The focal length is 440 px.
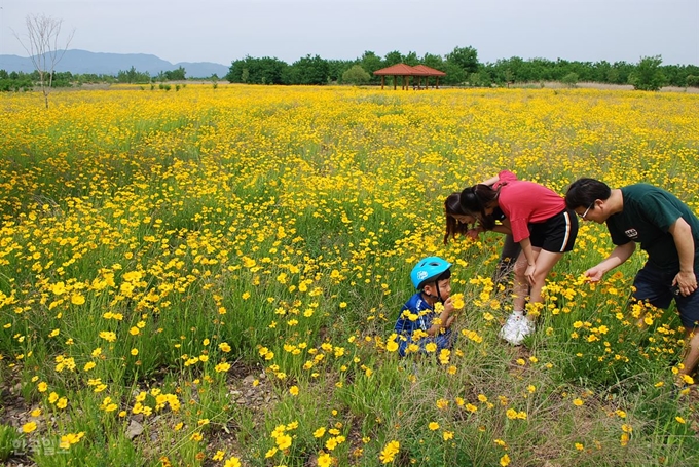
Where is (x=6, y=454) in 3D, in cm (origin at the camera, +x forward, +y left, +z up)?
(216, 169, -109)

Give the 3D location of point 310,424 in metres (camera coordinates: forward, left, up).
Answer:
(2.20, 0.19, -0.96)

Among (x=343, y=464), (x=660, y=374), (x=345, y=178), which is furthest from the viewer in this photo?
(x=345, y=178)

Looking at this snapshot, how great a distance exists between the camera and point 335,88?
35469 millimetres

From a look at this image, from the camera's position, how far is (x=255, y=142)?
8555 mm

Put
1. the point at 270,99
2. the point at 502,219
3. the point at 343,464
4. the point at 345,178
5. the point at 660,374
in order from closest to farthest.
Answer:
the point at 343,464 < the point at 660,374 < the point at 502,219 < the point at 345,178 < the point at 270,99

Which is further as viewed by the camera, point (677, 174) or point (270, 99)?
point (270, 99)

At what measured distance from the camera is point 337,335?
123 inches

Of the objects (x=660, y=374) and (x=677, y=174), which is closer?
(x=660, y=374)

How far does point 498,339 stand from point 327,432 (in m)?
1.24

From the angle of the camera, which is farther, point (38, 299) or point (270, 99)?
point (270, 99)

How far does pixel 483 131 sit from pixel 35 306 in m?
9.33

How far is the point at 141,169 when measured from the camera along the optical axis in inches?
257

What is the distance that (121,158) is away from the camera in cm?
693

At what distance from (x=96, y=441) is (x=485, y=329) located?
7.08 ft

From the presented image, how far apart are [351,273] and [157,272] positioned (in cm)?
153

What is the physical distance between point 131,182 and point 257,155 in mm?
2246

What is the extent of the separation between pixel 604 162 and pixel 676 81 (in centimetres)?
5354

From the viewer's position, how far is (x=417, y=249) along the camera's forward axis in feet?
12.6

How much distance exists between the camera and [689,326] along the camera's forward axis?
9.00 ft

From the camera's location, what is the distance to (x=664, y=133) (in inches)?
398

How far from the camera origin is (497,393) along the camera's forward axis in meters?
2.19

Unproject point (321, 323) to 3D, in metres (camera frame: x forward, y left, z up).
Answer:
(3.25, 0.21, -0.67)
